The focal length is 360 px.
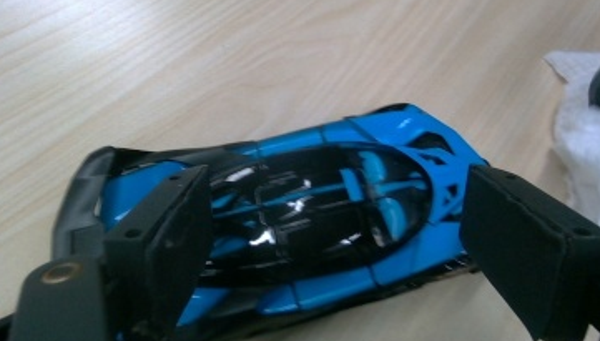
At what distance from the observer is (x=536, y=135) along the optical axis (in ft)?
0.558

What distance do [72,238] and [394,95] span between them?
146mm

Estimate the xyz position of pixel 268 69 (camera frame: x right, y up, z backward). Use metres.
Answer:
(-0.016, 0.052, -0.183)

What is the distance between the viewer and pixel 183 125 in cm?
16.6

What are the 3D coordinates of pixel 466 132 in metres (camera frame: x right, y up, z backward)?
(0.079, 0.018, -0.169)

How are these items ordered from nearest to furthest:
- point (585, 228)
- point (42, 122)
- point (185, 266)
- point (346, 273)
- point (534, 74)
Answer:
point (585, 228) → point (185, 266) → point (346, 273) → point (42, 122) → point (534, 74)

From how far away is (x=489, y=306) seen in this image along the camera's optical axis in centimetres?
13.2

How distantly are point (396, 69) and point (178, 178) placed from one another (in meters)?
0.137

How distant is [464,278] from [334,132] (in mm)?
74

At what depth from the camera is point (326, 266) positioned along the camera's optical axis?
0.112 meters

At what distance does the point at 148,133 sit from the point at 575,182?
19.2 centimetres

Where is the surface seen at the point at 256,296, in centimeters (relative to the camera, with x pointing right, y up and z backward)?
(-1.3, -3.7, -10.7)

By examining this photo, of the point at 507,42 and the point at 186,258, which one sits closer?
the point at 186,258

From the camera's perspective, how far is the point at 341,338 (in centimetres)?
12.6

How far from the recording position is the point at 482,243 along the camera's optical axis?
0.086 m

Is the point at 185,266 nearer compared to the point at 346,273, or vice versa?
the point at 185,266

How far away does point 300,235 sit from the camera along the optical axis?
112 mm

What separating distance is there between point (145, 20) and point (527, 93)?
0.207 metres

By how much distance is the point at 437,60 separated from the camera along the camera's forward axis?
190mm

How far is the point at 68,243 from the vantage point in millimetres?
108

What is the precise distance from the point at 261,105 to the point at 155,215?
10.8 cm

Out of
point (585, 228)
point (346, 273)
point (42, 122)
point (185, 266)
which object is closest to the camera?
point (585, 228)

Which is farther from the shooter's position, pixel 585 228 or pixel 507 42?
pixel 507 42
